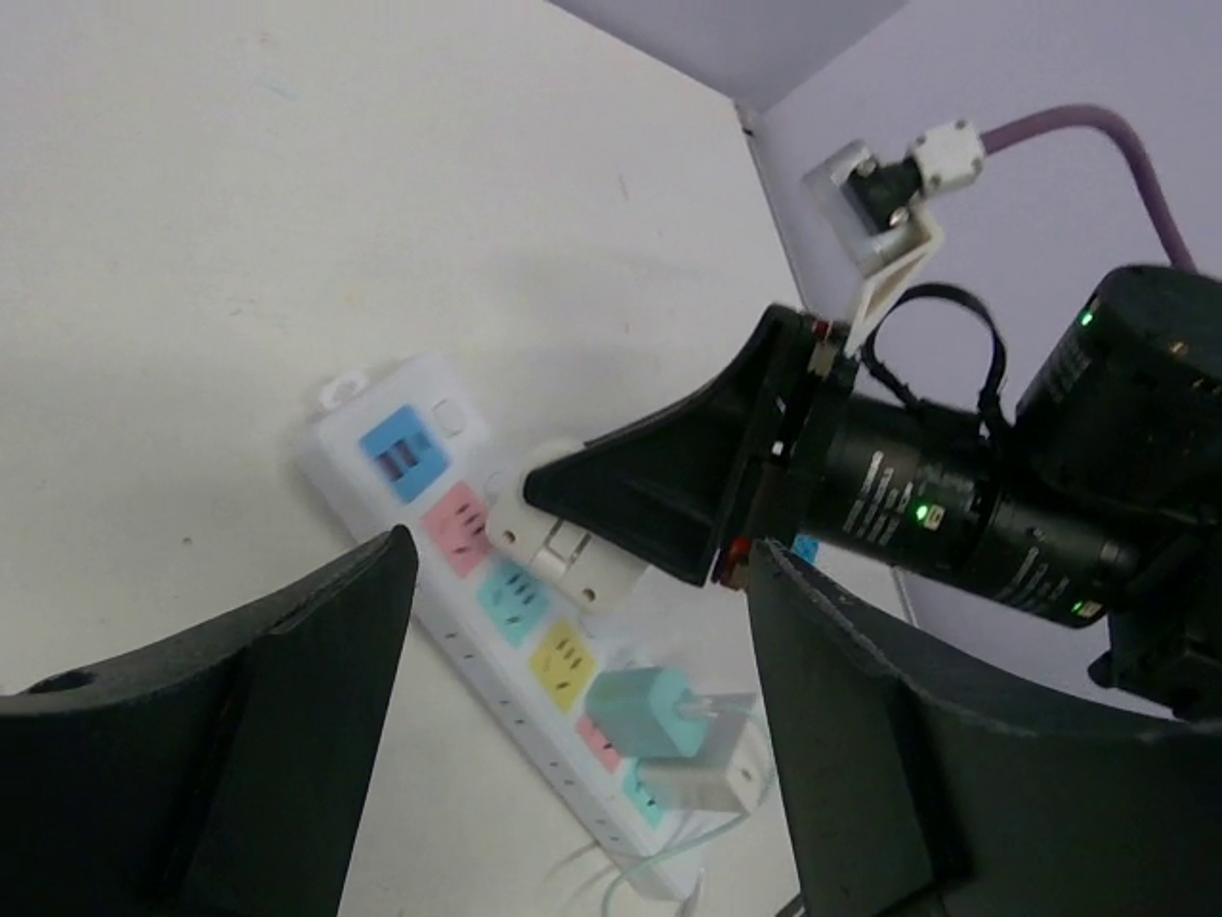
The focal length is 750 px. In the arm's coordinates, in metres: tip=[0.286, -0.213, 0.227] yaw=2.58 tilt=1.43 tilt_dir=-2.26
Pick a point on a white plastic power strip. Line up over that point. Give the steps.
White plastic power strip: pixel (401, 449)
Going straight down, the gripper lands at: (214, 697)
Offset right in the picture ≈ 0.042 m
Offset up in the picture ≈ 0.112 m
Picture right, in the arm's axes = (cos(yaw), sin(yaw)) = (cos(2.58), sin(2.58)) = (-0.846, 0.533)
Picture up, in the arm's axes = (-sin(yaw), cos(yaw)) = (-0.533, -0.846)
Move = offset right × picture right + offset up × picture up = 0.042 × (-0.846, 0.533) + 0.112 × (-0.533, -0.846) = (-0.095, -0.072) m
Target = tip + move = (0.286, -0.213) + (-0.095, -0.072) = (0.191, -0.285) m
Length of the move = √((-0.095)² + (-0.072)²) = 0.119 m
Already lined up (within 0.02 m)? 0.119 ≥ 0.02, so no
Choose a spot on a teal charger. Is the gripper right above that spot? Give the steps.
Teal charger: pixel (631, 702)
Going straight down, the gripper lands at: (214, 697)
Offset right in the picture ≈ 0.163 m
Offset up in the picture ≈ 0.014 m
Picture right, in the arm's axes = (cos(yaw), sin(yaw)) = (cos(2.58), sin(2.58)) = (-0.846, 0.533)
Picture up, in the arm's axes = (-sin(yaw), cos(yaw)) = (-0.533, -0.846)
Move = offset right × picture right + offset up × picture up = 0.163 × (-0.846, 0.533) + 0.014 × (-0.533, -0.846) = (-0.145, 0.075) m
Target = tip + move = (0.286, -0.213) + (-0.145, 0.075) = (0.141, -0.138) m
Length of the move = √((-0.145)² + 0.075²) = 0.163 m
Lined up (within 0.02 m)? 0.163 ≥ 0.02, so no
